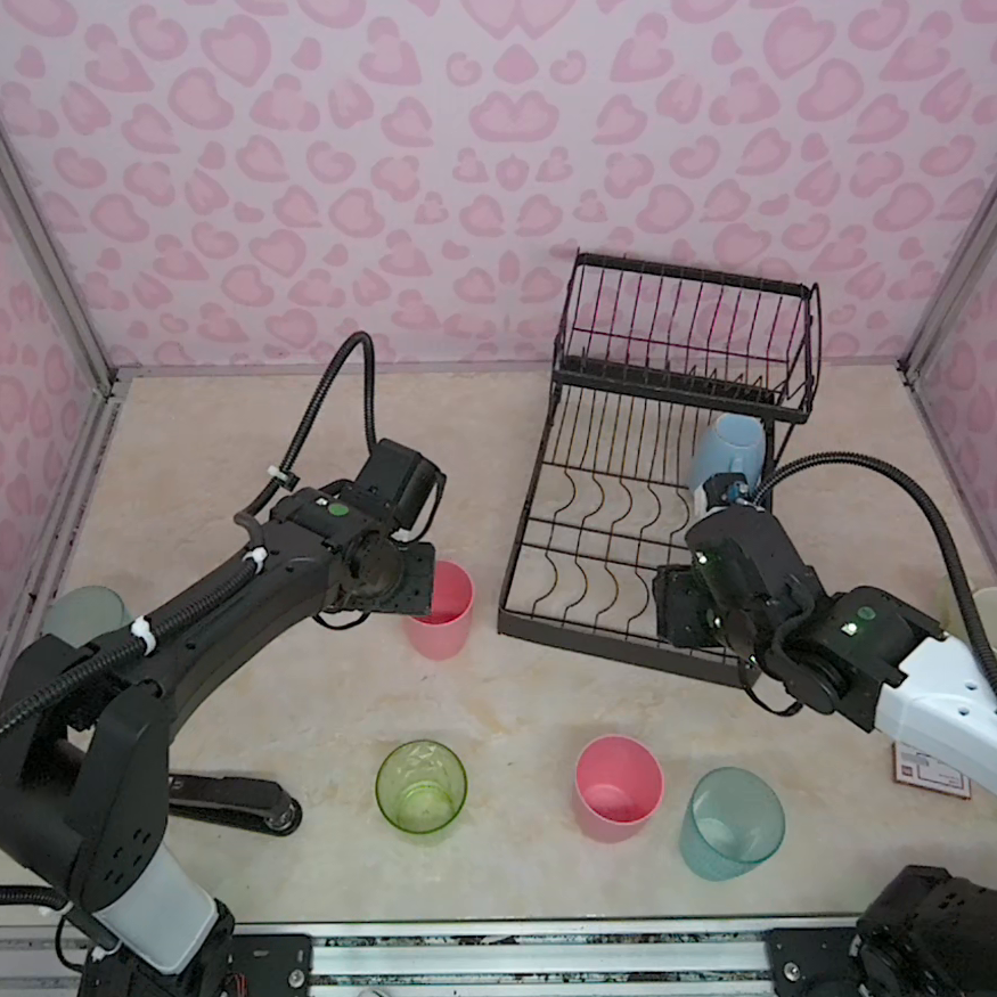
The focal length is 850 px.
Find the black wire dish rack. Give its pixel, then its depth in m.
(681, 390), 0.870 m
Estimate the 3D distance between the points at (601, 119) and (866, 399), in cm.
56.5
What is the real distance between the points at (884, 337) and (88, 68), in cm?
109.6
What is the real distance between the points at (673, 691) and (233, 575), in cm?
55.9
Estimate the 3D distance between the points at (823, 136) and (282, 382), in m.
0.765
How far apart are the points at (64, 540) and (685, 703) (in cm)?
77.7
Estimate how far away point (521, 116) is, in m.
0.983
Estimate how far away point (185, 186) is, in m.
1.040
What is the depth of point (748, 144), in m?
1.006
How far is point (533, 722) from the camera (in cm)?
90.3
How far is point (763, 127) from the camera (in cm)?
99.0
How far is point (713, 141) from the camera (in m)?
1.007
